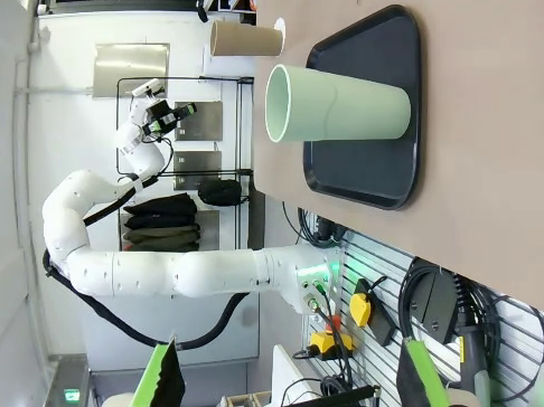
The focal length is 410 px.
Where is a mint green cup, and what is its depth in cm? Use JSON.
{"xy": [312, 105], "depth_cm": 40.5}
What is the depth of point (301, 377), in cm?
110.2
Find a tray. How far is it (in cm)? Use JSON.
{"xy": [374, 172], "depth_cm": 54.5}
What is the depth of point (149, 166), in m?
1.12
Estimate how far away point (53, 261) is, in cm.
84.2
